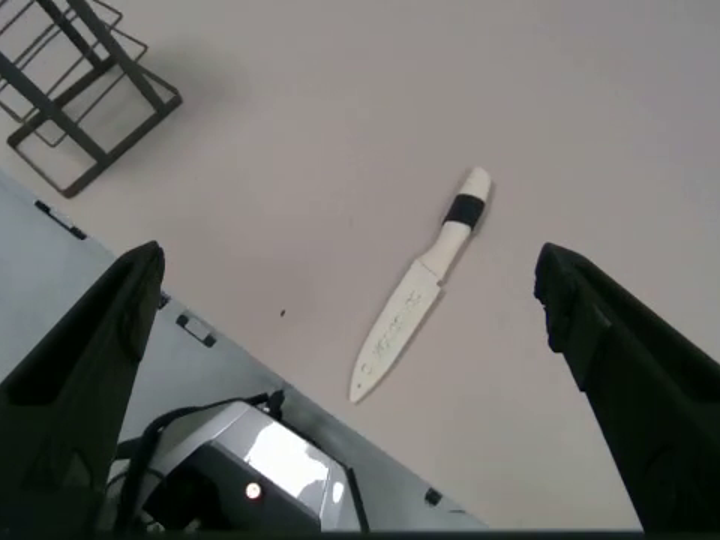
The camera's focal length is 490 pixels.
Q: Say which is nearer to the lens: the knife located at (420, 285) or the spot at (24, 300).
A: The knife located at (420, 285) is in front.
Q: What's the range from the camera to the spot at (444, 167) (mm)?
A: Depth: 388 millimeters.
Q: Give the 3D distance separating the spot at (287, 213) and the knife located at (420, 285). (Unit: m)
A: ~0.123 meters
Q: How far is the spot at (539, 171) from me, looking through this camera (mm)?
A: The spot at (539, 171) sits about 376 millimeters away.
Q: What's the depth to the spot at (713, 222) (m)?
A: Close to 0.346 meters.
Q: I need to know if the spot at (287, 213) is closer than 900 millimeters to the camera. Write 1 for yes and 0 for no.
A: 1
